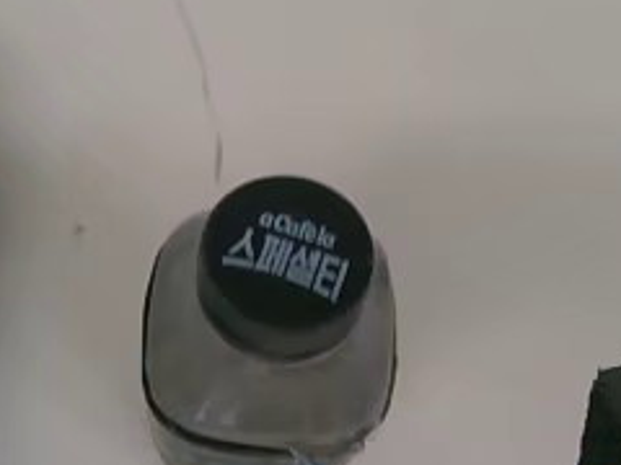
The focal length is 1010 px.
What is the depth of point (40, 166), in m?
0.405
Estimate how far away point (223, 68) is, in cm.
42.8
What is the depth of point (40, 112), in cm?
41.4
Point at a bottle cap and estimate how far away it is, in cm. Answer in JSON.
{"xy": [288, 251], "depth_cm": 22.2}
